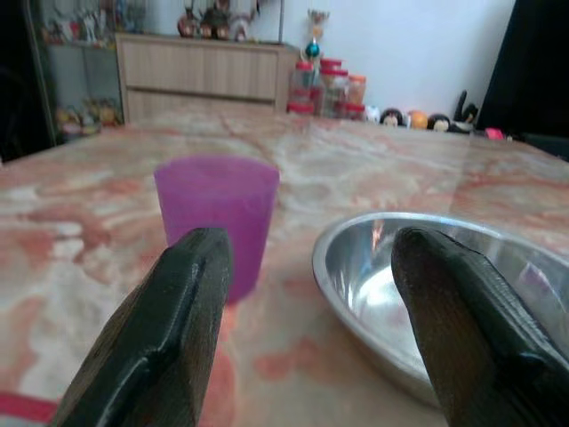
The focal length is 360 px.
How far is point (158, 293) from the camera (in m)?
0.066
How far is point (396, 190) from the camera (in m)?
0.482
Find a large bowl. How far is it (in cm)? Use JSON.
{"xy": [378, 298], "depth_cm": 25.3}
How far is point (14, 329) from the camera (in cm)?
20.6
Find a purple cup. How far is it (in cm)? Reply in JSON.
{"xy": [215, 218], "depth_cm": 20.1}
